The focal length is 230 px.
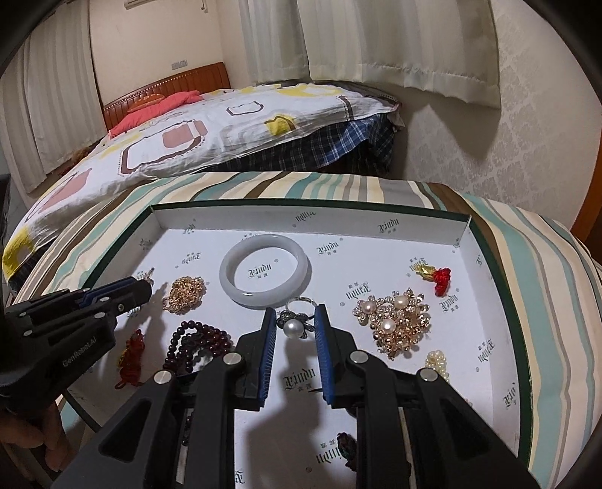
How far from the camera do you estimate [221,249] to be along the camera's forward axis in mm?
207

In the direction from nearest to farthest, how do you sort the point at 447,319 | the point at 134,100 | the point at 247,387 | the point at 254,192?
the point at 247,387 → the point at 447,319 → the point at 254,192 → the point at 134,100

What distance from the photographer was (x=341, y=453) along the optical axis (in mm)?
83

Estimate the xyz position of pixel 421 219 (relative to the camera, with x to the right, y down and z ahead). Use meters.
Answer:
(0.106, -0.032, 0.169)

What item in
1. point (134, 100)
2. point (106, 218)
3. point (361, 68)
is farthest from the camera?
point (134, 100)

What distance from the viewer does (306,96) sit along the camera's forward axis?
64.5 centimetres

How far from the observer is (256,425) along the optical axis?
10.2cm

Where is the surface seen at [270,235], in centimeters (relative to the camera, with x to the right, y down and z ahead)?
(-2.0, -1.9, 19.6)

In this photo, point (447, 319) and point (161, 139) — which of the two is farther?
point (161, 139)

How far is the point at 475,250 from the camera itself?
0.485 ft

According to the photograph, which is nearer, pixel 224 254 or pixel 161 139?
pixel 224 254

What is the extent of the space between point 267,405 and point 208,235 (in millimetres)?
170

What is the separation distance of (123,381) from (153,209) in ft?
0.614

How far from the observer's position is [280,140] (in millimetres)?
567

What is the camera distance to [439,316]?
0.135 m

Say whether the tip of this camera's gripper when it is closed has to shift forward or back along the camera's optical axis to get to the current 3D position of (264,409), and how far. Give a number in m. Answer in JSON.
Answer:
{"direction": "back", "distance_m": 0.020}

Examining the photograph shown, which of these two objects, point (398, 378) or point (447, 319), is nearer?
point (398, 378)

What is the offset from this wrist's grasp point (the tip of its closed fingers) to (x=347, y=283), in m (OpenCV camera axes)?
(0.038, -0.017, 0.036)

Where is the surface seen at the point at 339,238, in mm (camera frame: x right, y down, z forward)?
(40, -17, 198)

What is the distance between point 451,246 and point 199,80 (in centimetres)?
270.9

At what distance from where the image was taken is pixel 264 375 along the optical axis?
0.235 ft

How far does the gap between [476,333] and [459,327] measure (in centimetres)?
1.6

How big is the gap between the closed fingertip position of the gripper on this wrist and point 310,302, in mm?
28

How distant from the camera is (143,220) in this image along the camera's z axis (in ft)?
0.704

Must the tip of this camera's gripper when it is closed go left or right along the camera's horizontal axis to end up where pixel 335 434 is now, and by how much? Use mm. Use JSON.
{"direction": "right", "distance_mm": 21}

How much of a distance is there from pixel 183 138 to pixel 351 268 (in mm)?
600

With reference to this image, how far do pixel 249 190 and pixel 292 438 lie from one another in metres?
0.259
